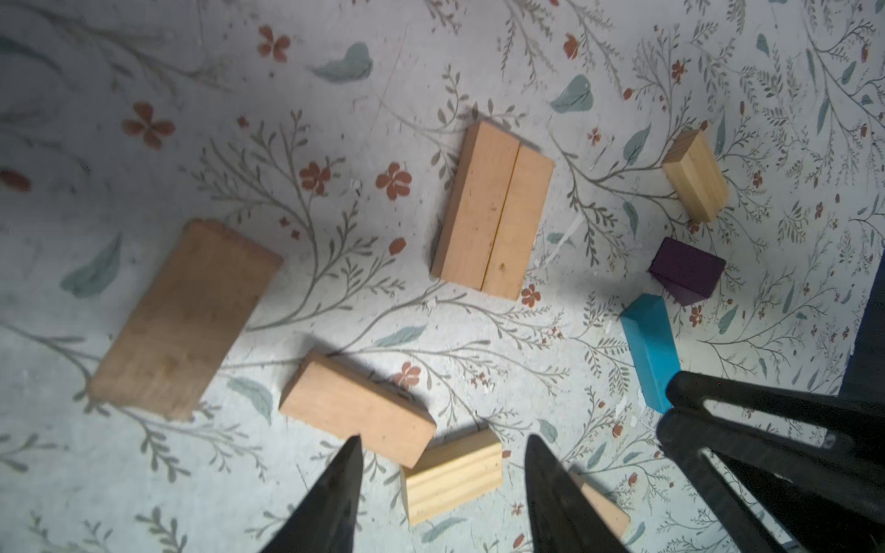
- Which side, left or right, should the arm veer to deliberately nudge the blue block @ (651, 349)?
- right
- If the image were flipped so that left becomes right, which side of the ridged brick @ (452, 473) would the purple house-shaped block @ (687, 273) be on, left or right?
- left
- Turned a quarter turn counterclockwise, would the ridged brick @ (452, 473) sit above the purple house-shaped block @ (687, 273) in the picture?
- no
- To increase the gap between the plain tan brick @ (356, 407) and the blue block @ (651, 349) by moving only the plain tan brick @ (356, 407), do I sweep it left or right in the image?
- left
